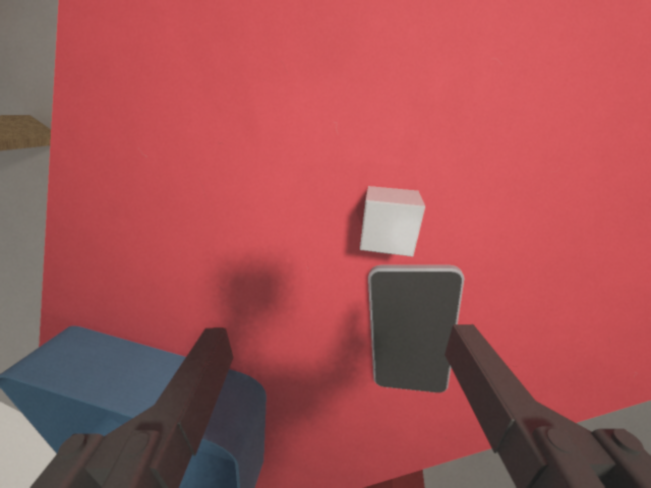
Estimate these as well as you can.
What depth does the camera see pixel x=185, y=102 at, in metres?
0.183m.
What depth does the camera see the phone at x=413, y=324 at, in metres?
0.226m.
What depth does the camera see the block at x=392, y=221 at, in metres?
0.157m.
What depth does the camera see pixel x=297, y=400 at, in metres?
0.333m.
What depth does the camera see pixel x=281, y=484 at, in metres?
0.476m.
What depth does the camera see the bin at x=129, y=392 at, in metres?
0.290m.
